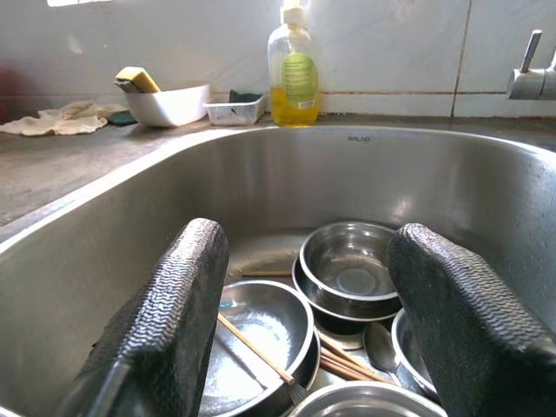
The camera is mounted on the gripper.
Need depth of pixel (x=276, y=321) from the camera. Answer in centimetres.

Approx. 40.1 centimeters

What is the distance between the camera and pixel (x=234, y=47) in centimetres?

Approx. 56.4 centimeters

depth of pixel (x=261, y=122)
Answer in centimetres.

Approx. 53.8 centimeters

